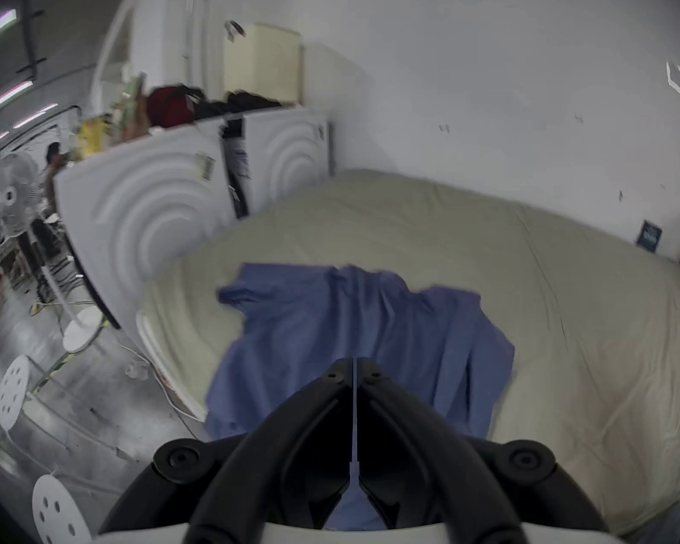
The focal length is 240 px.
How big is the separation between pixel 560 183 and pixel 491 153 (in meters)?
0.279

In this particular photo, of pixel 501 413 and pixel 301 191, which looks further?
pixel 301 191

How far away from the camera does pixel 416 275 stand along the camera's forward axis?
17.07 inches

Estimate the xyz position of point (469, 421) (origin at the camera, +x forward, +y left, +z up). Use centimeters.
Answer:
(22.4, -14.7, -17.9)

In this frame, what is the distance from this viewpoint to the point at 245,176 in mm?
653

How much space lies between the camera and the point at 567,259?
41.9 centimetres

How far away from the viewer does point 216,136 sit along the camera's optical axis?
0.524 metres

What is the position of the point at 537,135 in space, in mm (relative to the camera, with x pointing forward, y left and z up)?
(536, -650, 445)

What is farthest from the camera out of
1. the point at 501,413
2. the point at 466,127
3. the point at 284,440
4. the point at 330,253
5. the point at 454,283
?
the point at 466,127

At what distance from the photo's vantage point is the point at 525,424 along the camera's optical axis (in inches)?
8.22

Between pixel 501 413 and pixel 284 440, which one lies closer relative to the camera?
pixel 284 440

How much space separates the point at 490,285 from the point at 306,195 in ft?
1.903

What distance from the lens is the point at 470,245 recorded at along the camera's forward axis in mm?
488

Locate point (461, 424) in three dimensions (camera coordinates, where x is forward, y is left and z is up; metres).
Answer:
(0.224, -0.136, -0.180)

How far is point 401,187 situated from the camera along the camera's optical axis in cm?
75.2

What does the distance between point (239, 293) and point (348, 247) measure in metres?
0.245

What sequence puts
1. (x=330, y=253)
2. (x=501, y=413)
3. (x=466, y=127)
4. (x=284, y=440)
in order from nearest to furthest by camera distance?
1. (x=284, y=440)
2. (x=501, y=413)
3. (x=330, y=253)
4. (x=466, y=127)

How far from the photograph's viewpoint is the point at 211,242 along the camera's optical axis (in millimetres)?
558

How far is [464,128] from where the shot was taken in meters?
0.676

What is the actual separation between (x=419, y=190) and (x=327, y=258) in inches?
17.49

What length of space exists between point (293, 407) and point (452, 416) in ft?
0.807

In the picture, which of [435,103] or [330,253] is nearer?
[330,253]

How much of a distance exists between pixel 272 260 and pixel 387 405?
45.6 centimetres
